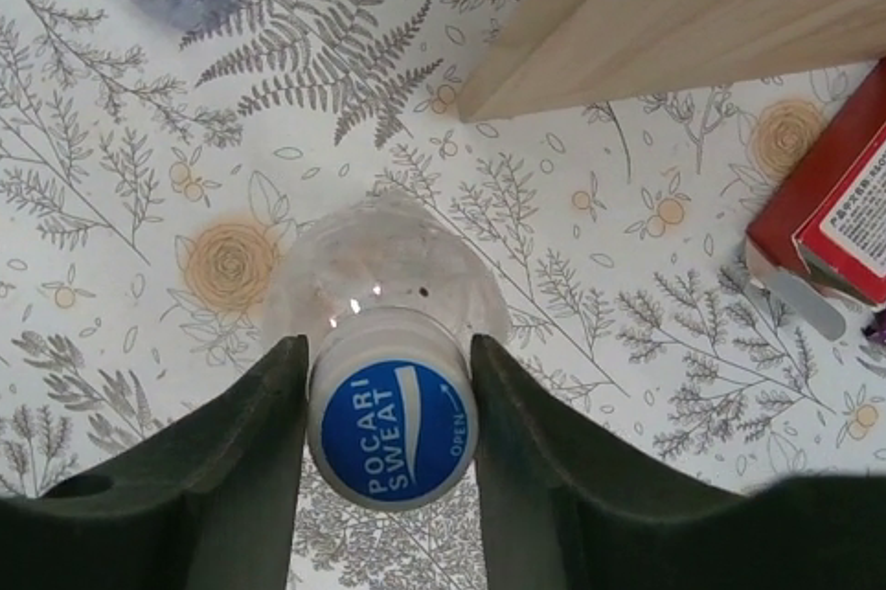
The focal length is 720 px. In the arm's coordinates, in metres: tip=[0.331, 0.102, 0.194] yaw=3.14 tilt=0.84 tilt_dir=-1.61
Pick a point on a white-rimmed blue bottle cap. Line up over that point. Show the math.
White-rimmed blue bottle cap: at (392, 408)
Going straight down, the gripper lands at: (389, 352)
Error right in the image ≈ -0.001 m
Error up in the image ≈ -0.006 m
Image right, in the arm's axes = (cos(yaw), sin(yaw)) = (cos(3.14), sin(3.14)) = (-1.000, 0.002)
Image up, in the arm's axes = (-sin(yaw), cos(yaw)) = (-0.002, -1.000)
Move = error right · image right + error up · image up = -0.001 · (-1.000, 0.002) + (-0.006) · (-0.002, -1.000) = (0.001, 0.006) m
Target = tip + move = (0.331, 0.102) + (0.001, 0.006) = (0.332, 0.108) m
Distance to move = √(0.001² + 0.006²) = 0.006 m
Lined up already (within 0.02 m)? 0.006 < 0.02, so yes
